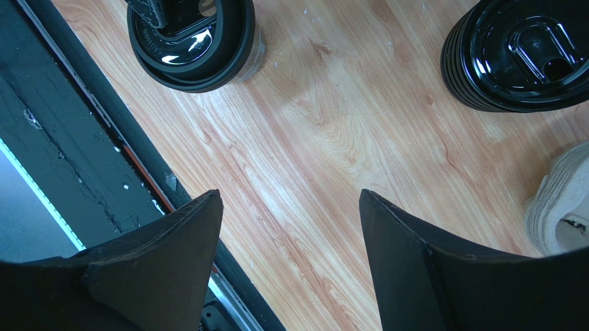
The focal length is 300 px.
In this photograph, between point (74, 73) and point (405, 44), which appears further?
point (74, 73)

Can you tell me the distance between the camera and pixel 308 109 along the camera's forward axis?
0.959 feet

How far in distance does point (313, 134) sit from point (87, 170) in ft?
0.866

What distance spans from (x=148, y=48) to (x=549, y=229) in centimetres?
31.3

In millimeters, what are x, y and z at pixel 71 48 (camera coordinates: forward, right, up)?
(320, -240, 126)

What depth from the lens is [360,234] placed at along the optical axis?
0.310 metres

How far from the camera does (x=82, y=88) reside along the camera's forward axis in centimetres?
33.1

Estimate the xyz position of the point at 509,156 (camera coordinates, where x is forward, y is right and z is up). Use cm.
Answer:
(27.3, 20.3, 0.8)

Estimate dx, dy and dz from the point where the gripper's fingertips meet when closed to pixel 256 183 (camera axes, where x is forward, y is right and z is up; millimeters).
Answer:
(167, -36, -3)

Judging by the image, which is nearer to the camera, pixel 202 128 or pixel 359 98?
pixel 359 98

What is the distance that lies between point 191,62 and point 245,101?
0.116 metres

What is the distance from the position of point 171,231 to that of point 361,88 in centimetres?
23.5

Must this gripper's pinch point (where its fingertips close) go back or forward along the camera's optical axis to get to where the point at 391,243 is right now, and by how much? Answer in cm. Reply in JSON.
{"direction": "back", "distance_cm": 4.7}

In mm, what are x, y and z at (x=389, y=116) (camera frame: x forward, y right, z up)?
(282, 94, 45)

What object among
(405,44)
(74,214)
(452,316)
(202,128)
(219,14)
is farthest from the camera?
(74,214)

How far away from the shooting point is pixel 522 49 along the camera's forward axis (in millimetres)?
195

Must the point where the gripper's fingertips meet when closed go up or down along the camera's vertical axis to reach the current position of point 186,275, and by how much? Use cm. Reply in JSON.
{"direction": "down", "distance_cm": 2.1}

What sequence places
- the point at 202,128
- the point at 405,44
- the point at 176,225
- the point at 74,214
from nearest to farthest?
the point at 176,225, the point at 405,44, the point at 202,128, the point at 74,214

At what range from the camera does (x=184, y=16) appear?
7.13 inches

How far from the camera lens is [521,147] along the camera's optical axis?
27.0 cm

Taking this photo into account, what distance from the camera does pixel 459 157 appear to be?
0.918 feet

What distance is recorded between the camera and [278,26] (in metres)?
0.281

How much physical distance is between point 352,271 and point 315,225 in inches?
2.53

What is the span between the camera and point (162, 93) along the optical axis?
31.2 centimetres

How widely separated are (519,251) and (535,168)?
0.084m

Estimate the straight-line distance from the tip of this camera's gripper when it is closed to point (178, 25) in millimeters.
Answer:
129

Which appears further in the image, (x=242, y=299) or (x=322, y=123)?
(x=242, y=299)
